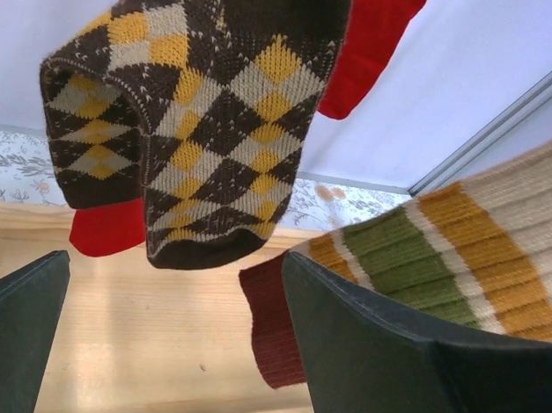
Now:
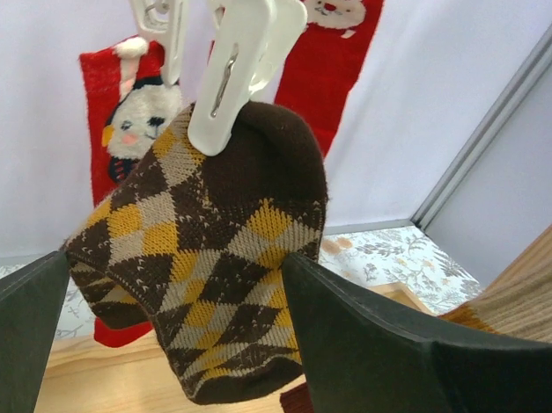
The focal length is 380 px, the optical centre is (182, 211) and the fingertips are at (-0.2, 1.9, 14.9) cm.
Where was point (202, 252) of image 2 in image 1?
[206, 80]
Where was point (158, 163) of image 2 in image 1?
out of view
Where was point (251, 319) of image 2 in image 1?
[231, 177]
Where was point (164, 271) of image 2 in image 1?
[169, 85]
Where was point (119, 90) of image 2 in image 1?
out of view
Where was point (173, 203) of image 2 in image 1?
[186, 17]
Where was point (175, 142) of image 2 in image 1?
out of view
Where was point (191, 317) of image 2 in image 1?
[177, 157]
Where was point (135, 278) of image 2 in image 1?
[139, 85]
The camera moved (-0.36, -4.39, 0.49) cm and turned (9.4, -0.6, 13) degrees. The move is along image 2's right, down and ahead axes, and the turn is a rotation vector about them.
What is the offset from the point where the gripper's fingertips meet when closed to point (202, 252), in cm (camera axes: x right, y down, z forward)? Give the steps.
Same point in image 1: (206, 80)
Lens distortion: small
Corrected for the turn = (206, 80) rotated by (-9.4, 0.6, -13) degrees = (187, 144)
Shift in y = 144 - 252 = -108 px
Pixels from centre = 144 - 211 = -67 px
Depth = (focal length × move down - pixels from centre × move ahead) / shift = (380 × (-4.39) - (-67) × 0.49) / (-108) = (-1668.2 - (-32.83)) / (-108) = -1635.37 / (-108) = 15.1 cm
Right of the camera = (x - centre x) × depth / focal length = (202 - 182) × 15.1 / 380 = 0.8 cm
Down from the camera = (y - centre y) × depth / focal length = (252 - 211) × 15.1 / 380 = 1.6 cm
Offset = (right, down, depth) - fingertips = (0.8, 1.6, 15.1) - (-0.2, 1.9, 14.9) = (1.0, -0.3, 0.2) cm
Would closing now pinch that exact spot? yes
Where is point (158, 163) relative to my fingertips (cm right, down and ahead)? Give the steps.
Same point in image 1: out of view, so can't triangulate
Estimated depth ≈ 14.3 cm
Right of the camera = (x - centre x) × depth / focal length = (158 - 182) × 14.3 / 380 = -0.9 cm
Down from the camera = (y - centre y) × depth / focal length = (163 - 211) × 14.3 / 380 = -1.8 cm
Offset = (right, down, depth) - fingertips = (-0.9, -1.8, 14.3) - (-0.2, 1.9, 14.9) = (-0.7, -3.7, -0.6) cm
Would closing now pinch that exact spot? no
